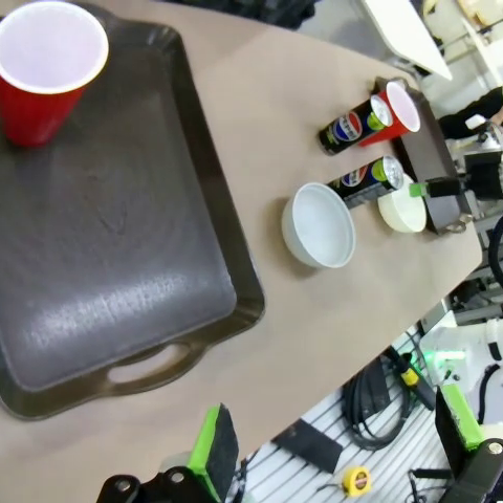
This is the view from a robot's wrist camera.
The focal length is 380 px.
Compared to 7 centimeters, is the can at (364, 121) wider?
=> No
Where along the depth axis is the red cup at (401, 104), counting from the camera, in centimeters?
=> ~62.3 centimeters
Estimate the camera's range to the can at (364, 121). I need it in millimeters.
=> ~546 millimeters
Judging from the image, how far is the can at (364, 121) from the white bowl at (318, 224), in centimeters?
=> ~17.7 centimeters
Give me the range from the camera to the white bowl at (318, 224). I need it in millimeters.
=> ~530 millimeters
